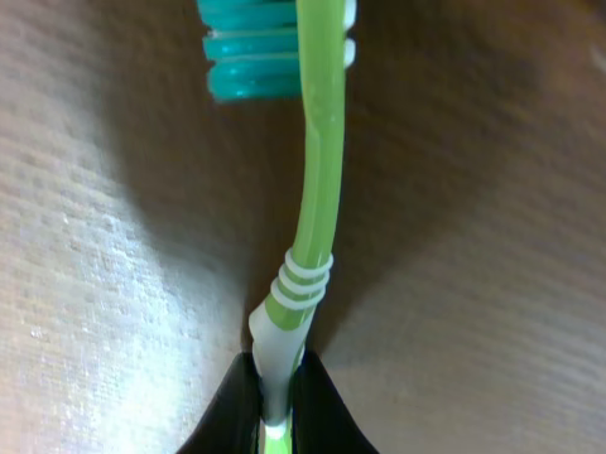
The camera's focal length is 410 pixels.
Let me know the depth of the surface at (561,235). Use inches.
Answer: 3.1 in.
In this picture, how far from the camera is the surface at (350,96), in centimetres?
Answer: 6.3 cm.
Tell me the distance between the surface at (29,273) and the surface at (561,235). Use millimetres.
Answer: 105 mm.
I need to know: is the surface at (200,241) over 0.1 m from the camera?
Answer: No.
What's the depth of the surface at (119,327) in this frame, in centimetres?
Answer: 9.2 cm.
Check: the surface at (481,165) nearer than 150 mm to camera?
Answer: Yes.
